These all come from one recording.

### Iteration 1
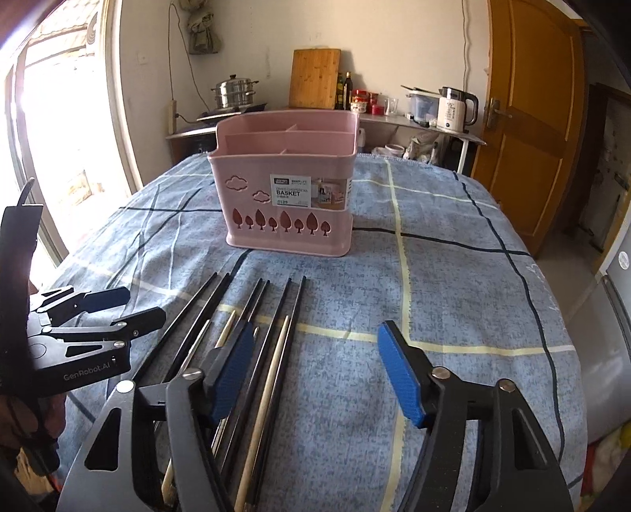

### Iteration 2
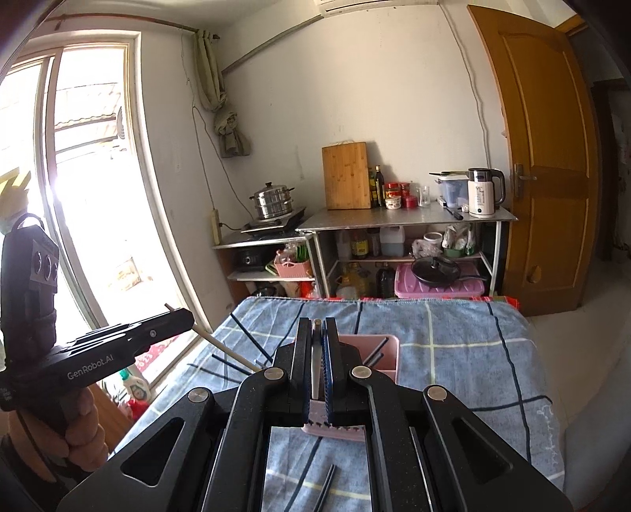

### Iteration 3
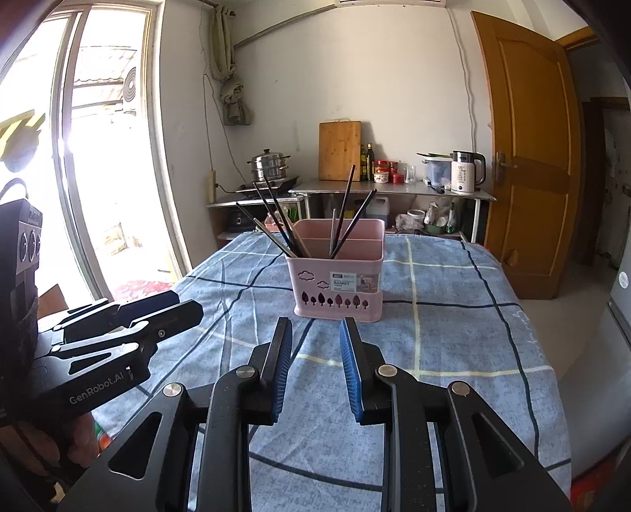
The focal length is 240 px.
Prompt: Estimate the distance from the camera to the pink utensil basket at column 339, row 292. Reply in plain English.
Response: Somewhere near 37 centimeters.

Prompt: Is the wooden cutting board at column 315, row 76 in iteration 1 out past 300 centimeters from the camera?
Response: No.

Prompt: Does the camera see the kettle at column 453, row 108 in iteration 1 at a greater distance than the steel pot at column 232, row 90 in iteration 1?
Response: No.

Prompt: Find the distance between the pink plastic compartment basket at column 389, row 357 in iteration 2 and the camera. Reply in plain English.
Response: Close to 31 centimeters.

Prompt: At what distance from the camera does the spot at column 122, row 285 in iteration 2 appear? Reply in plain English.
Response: I'd estimate 309 centimeters.

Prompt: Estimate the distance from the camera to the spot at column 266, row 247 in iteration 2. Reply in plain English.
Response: Approximately 164 centimeters.

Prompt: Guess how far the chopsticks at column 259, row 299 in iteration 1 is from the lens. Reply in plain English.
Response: The depth is 21 centimeters.

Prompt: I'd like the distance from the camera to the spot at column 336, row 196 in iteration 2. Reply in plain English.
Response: Approximately 159 centimeters.

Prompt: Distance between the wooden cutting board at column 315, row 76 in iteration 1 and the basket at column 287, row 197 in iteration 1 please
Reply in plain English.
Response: Approximately 148 centimeters.

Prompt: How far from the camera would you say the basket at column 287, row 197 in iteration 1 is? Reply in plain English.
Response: It's about 23 centimeters away.

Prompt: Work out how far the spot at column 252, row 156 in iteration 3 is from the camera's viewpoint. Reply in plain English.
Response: 183 centimeters.

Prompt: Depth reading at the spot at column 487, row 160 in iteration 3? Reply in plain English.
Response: 128 centimeters, roughly.

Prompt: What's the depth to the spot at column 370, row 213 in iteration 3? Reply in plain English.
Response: I'd estimate 163 centimeters.

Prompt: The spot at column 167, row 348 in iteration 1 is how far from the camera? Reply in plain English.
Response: Maybe 17 centimeters.

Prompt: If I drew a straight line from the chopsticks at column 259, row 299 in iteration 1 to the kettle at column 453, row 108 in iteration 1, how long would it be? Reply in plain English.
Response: 122 centimeters

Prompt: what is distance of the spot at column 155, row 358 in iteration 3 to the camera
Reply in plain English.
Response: 32 centimeters from the camera.

